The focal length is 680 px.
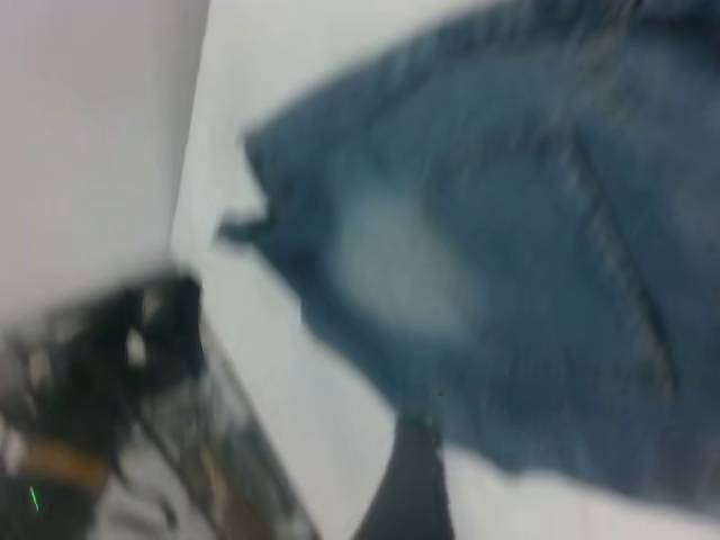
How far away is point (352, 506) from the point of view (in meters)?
0.717

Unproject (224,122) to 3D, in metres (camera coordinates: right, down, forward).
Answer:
(-0.106, -0.126, 0.563)

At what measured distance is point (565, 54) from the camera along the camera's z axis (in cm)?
23.8

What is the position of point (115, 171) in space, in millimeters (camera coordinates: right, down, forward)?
(-263, -115, 759)

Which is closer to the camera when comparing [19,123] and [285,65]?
[285,65]

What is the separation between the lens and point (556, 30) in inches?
9.31

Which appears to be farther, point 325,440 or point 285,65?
point 325,440

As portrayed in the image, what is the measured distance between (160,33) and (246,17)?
0.172 metres

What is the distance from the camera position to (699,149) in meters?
0.210

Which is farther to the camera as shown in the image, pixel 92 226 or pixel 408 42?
pixel 92 226

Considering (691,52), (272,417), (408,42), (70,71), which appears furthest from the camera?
(272,417)

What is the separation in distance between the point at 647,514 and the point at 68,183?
653mm

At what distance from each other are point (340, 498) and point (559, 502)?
0.409 meters

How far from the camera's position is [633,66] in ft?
0.714

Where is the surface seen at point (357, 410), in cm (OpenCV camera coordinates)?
(0.2, 11.4, 58.2)

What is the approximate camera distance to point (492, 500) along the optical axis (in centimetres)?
44.1

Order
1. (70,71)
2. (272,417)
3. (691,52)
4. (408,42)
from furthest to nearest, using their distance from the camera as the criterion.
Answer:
(272,417), (70,71), (408,42), (691,52)

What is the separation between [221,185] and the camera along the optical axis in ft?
2.098

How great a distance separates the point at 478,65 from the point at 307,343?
0.388m

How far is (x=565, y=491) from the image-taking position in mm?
361

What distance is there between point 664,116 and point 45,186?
0.671 metres

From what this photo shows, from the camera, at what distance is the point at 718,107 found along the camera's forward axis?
20.0 centimetres

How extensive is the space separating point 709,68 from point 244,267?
0.535 m
